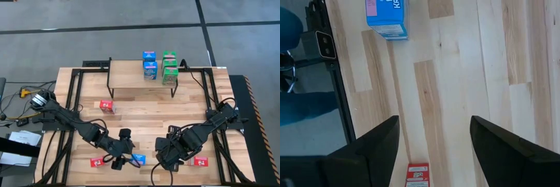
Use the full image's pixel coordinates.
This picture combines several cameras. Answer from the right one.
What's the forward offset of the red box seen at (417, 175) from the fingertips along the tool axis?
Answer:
5 inches
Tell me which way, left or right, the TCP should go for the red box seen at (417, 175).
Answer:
left
